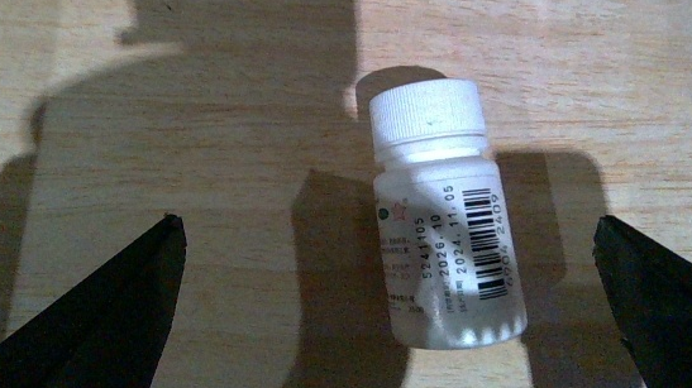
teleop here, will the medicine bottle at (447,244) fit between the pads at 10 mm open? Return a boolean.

false

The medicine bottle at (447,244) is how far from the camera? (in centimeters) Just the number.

10.4

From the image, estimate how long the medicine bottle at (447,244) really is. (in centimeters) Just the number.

5.6

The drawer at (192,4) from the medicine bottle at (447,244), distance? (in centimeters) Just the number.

9.5

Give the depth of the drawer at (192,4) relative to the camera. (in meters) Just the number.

0.143

